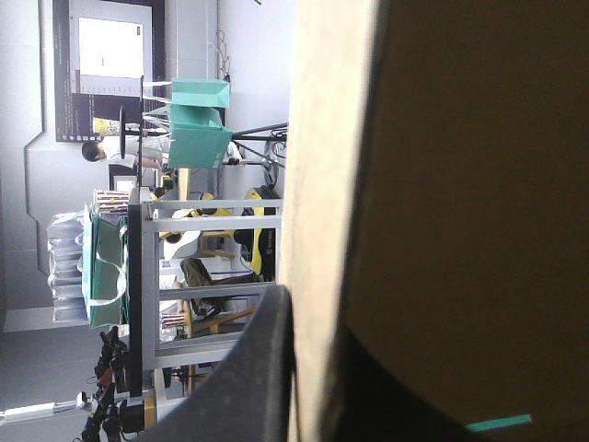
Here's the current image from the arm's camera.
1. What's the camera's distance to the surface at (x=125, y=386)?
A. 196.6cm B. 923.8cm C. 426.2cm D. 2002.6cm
A
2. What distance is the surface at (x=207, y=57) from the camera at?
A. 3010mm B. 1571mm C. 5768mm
C
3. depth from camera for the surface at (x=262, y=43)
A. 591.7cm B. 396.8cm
B
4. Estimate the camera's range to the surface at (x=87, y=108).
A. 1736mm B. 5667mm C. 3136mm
B
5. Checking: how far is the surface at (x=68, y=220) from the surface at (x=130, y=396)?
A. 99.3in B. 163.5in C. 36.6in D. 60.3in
C
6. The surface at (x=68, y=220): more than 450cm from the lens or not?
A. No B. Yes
A
